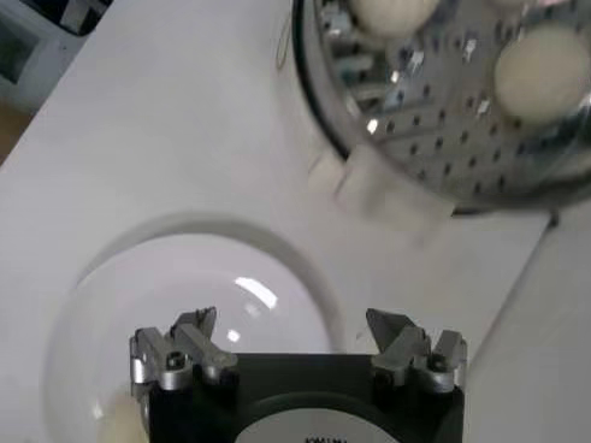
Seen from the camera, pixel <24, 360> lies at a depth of 41 cm.
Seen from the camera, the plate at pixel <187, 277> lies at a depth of 43 cm.
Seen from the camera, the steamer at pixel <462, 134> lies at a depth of 35 cm.
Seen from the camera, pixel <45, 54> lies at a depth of 88 cm.
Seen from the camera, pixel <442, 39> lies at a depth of 34 cm.
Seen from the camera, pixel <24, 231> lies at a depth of 41 cm.
